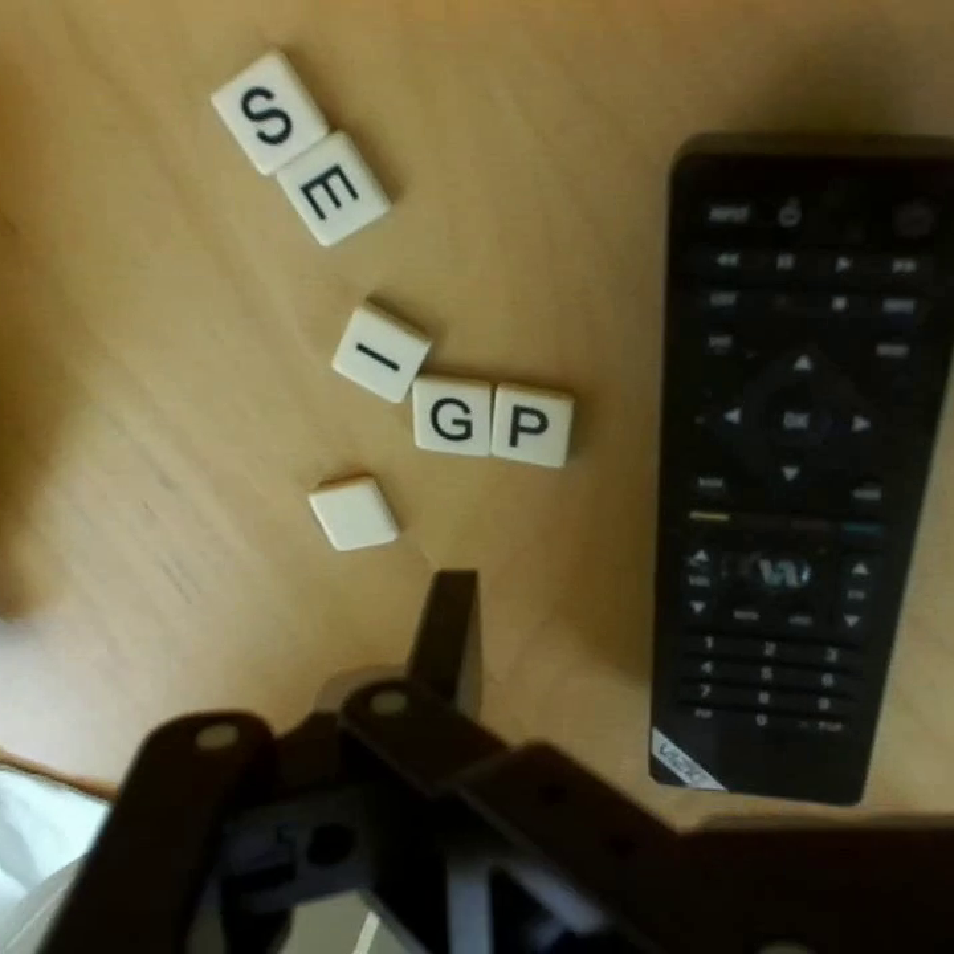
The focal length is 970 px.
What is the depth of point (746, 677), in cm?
22.3
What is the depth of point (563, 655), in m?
0.269
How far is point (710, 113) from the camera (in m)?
0.188
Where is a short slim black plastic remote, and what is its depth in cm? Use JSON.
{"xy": [820, 223], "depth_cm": 16.7}
